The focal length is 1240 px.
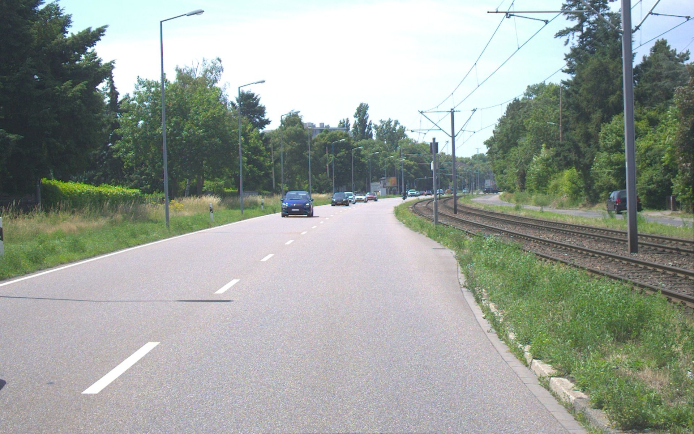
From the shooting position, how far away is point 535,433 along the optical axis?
808cm

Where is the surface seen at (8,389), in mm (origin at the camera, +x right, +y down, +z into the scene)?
(-2652, 1383, 9755)

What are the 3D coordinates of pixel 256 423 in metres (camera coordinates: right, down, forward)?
(-0.58, 1.39, 8.23)

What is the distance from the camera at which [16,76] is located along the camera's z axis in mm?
58383

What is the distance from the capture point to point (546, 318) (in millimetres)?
12909

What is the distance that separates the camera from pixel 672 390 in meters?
8.67

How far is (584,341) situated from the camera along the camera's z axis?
416 inches

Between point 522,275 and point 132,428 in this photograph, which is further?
point 522,275

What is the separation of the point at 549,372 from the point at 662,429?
2856 millimetres

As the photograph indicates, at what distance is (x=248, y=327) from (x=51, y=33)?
163 ft

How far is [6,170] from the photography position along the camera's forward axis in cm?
5752

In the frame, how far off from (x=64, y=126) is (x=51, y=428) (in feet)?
164

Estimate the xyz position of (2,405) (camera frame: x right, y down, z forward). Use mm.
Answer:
(-2480, 1387, 8983)

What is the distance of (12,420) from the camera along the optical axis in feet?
27.5

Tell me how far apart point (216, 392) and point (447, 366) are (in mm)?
2432

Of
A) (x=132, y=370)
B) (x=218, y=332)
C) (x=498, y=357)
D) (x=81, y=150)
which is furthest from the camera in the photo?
(x=81, y=150)

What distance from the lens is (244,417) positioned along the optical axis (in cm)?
858

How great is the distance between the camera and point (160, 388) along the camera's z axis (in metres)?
9.77

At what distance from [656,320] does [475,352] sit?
1778mm

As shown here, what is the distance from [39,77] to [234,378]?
1895 inches

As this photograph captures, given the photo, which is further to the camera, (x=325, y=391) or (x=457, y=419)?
(x=325, y=391)

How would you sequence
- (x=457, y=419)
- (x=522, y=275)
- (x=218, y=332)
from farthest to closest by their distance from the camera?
(x=522, y=275) > (x=218, y=332) > (x=457, y=419)

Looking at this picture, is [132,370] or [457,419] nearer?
[457,419]
